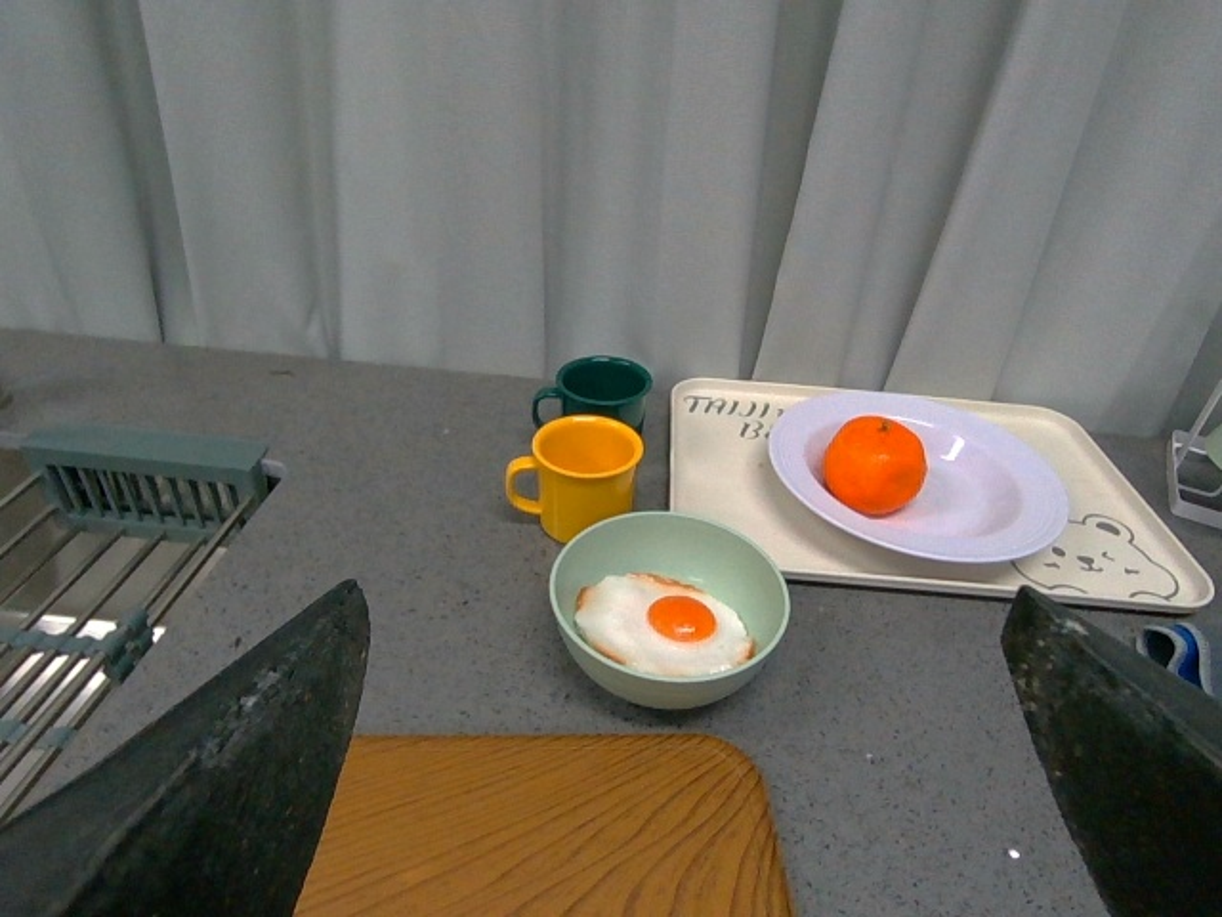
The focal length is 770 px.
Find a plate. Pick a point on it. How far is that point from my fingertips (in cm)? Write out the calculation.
Where the fingertips would meet: pixel (686, 608), depth ≈ 10.2 cm
Plate: pixel (990, 505), depth ≈ 60.7 cm
Ahead = object depth - fingertip depth = 60.7 - 10.2 = 50.5 cm
Right of the fingertips ≈ 29.4 cm
Down from the fingertips ≈ 1.0 cm
Straight-line distance = √(ahead² + right² + down²) = √(50.5² + 29.4² + 1.0²) = 58.4 cm
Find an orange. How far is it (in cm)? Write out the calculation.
Position in the image: (875, 467)
Edge pixels: (835, 438), (917, 493)
Apparent size = √((917 - 835)² + (493 - 438)²) = 99 px
Physical size ≈ 7.2 cm
Distance from the camera = focal length · physical size / apparent size = 770 · 7.2 / 99 = 56.0 cm
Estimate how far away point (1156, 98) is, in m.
0.57
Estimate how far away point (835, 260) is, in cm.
65.7
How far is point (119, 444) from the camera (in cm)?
62.2
